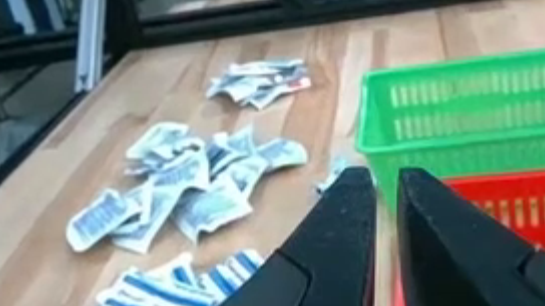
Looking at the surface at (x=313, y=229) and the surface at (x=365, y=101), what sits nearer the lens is the surface at (x=313, y=229).
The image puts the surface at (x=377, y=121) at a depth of seventeen inches.
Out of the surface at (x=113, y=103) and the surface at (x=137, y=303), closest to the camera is the surface at (x=137, y=303).
